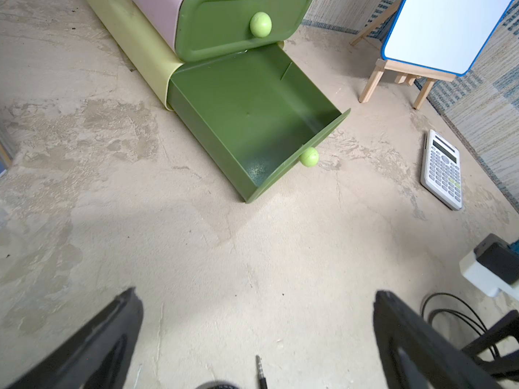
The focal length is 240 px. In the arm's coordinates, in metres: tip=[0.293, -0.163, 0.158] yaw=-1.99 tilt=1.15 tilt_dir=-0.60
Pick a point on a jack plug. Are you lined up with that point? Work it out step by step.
Jack plug: pixel (260, 371)
Spot straight below the gripper: (197, 334)
Offset right in the picture ≈ 0.055 m
Offset up in the picture ≈ -0.023 m
Picture right, in the arm's axes = (cos(yaw), sin(yaw)) = (cos(-1.99), sin(-1.99)) = (-0.407, -0.913)
Picture up, in the arm's axes = (-sin(yaw), cos(yaw)) = (0.913, -0.407)
Move = offset right · picture right + offset up · picture up = 0.055 · (-0.407, -0.913) + (-0.023) · (0.913, -0.407) = (-0.043, -0.041) m
Goal = tip + move = (0.293, -0.163) + (-0.043, -0.041) = (0.250, -0.204) m
Distance to move = √((-0.043)² + (-0.041)²) = 0.059 m
Lined up (within 0.02 m)? 0.059 ≥ 0.02, so no
